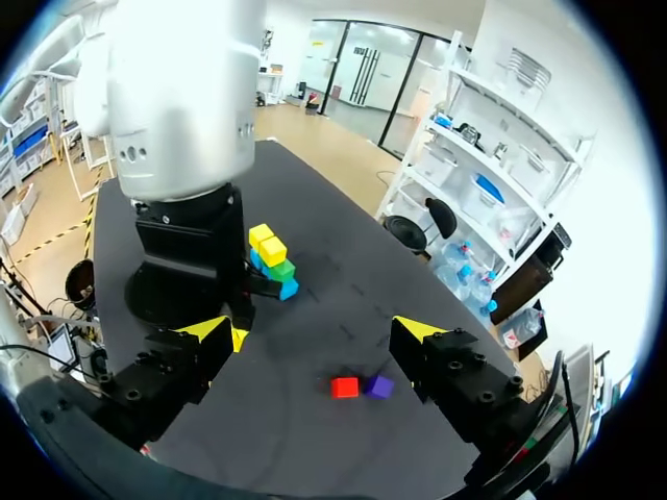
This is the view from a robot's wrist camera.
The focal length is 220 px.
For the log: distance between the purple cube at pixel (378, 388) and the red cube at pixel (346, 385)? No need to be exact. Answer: Approximately 5 centimetres.
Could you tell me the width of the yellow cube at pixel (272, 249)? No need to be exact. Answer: Approximately 4 centimetres.
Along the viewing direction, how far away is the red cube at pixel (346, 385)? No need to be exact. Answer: Approximately 26 centimetres.
